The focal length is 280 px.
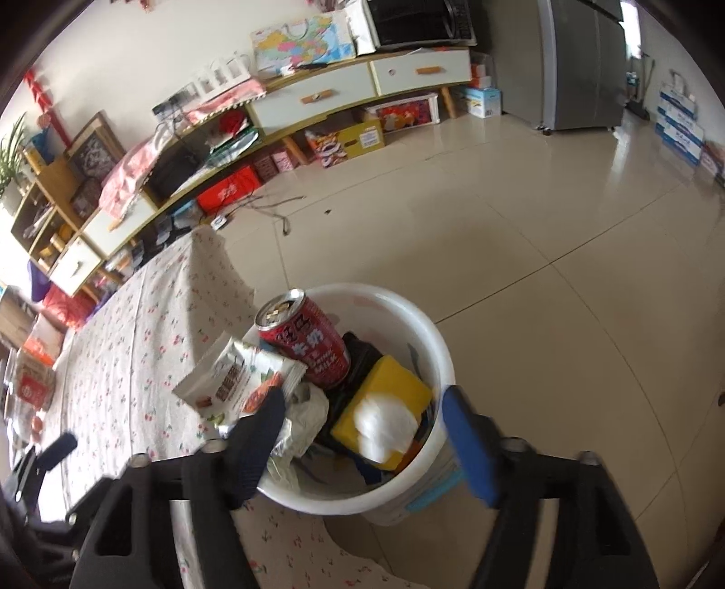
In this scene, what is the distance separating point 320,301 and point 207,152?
3.722ft

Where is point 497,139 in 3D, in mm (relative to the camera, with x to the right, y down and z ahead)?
(546, -735, 875)

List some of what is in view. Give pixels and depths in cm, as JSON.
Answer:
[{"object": "white bin", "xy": [442, 362], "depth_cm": 18.7}, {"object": "snack bag", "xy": [236, 380], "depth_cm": 20.8}]

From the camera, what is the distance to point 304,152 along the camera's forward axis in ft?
3.303

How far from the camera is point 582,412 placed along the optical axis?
14.68 inches

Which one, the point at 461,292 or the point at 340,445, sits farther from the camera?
the point at 461,292

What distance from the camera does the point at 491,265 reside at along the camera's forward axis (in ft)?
1.897

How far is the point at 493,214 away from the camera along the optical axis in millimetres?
659

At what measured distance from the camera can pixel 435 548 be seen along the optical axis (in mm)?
329

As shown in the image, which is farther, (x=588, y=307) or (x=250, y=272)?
(x=250, y=272)

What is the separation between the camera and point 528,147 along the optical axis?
0.815 meters

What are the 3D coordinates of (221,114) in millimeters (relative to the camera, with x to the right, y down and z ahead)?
(-565, -809, 781)

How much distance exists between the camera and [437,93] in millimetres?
937

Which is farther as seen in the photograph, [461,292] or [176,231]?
[176,231]

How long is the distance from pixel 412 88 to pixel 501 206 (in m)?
0.687

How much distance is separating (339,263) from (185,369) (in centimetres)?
50.4

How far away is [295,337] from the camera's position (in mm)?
204

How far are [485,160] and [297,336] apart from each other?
37.66 inches
